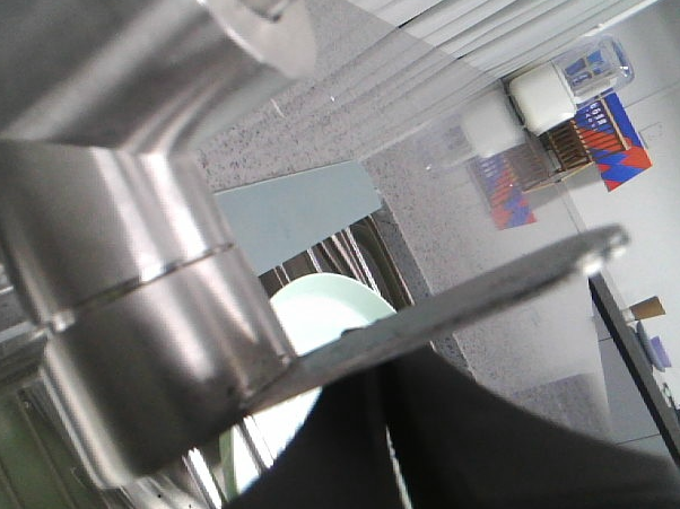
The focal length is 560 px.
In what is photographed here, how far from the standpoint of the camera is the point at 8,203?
0.291ft

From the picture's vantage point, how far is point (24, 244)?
90 millimetres

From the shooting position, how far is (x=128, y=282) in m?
0.090

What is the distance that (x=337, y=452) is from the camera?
0.250 ft

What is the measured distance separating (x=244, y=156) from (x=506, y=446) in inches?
9.26

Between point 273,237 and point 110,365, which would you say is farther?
point 273,237

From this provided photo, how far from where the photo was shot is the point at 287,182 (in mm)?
303

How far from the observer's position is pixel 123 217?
0.296ft

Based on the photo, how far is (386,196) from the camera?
458 mm

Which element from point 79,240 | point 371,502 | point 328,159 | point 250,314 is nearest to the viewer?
point 371,502

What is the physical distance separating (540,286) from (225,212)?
18.6 cm

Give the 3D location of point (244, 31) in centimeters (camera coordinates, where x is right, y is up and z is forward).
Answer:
(-1.5, 3.5, 8.6)

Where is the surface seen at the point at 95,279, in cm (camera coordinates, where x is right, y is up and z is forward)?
(-4.0, -0.4, 9.1)

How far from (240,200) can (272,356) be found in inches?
5.96

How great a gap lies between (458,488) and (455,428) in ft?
0.048

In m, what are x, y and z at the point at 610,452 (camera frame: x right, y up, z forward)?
(0.030, -0.022, 0.064)

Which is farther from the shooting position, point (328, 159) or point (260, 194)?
point (328, 159)

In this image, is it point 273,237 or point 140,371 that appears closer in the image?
point 140,371

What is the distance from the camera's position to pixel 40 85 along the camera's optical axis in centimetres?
9.4

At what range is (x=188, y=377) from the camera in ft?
0.320

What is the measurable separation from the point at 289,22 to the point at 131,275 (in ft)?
0.169

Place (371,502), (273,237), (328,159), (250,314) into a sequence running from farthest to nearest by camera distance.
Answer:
1. (328,159)
2. (273,237)
3. (250,314)
4. (371,502)

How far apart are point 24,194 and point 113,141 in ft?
0.058
